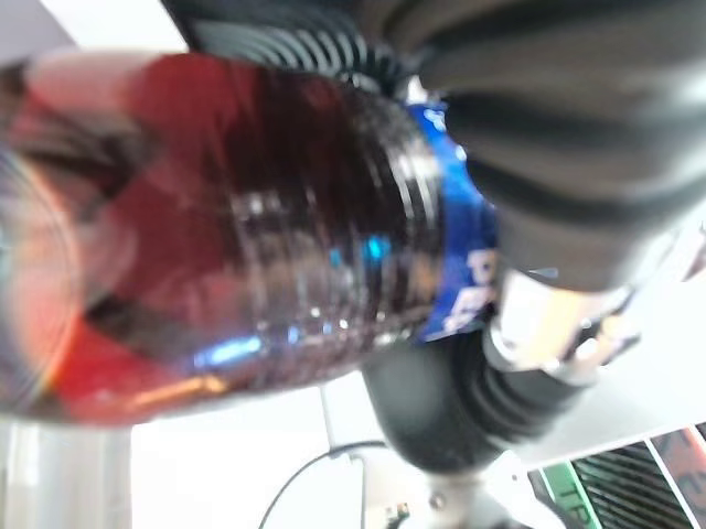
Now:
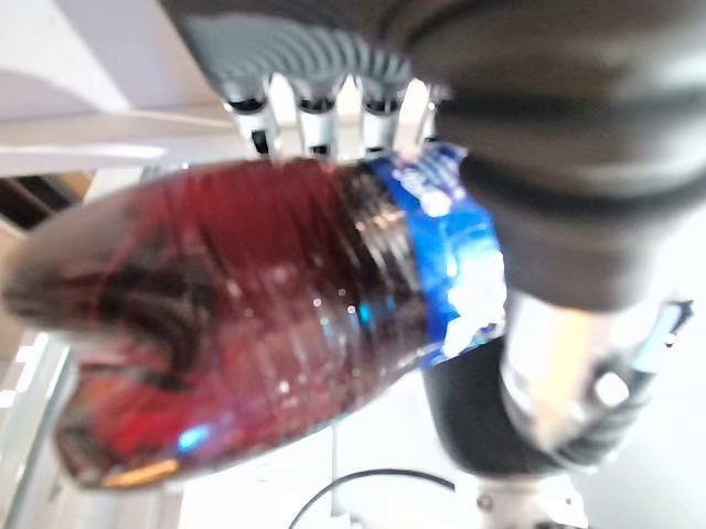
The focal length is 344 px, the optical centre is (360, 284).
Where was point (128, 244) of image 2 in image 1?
moved
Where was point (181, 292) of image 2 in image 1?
moved
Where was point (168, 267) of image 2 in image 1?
moved
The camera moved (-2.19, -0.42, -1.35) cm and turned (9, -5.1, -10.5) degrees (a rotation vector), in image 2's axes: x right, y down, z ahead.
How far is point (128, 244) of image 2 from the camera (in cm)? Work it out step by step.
Match in image 1: it moved, so can't triangulate
Estimated depth ≈ 6.5 cm
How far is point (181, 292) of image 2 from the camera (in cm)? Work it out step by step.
Match in image 1: it moved, so can't triangulate
Estimated depth ≈ 6.3 cm
